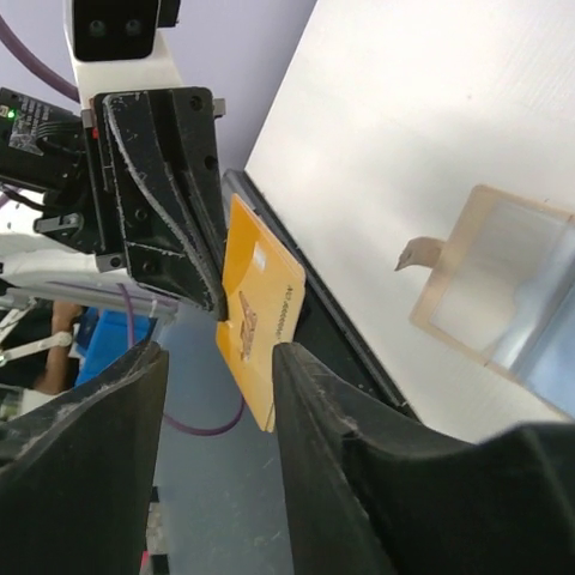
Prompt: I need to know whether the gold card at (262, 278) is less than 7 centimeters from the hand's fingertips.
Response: yes

